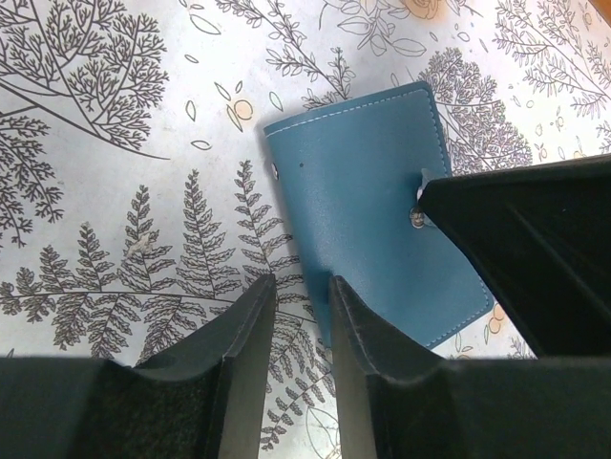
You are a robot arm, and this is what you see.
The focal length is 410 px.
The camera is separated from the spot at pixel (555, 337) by 11.5 centimetres.
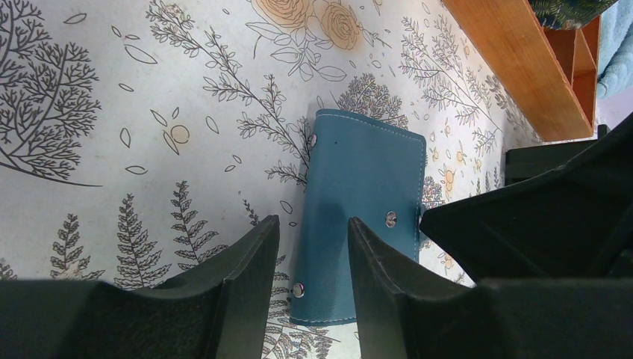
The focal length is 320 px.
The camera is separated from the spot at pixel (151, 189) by 12.1 centimetres.
